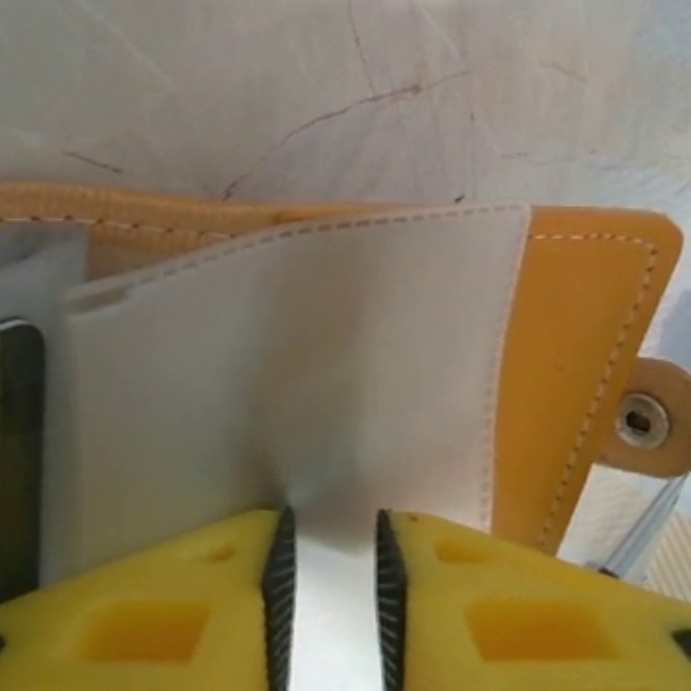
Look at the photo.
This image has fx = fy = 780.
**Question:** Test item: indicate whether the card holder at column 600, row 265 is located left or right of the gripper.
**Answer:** right

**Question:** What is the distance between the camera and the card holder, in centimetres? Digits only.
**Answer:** 9.8

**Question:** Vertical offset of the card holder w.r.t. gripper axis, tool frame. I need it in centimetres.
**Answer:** 2.8 up

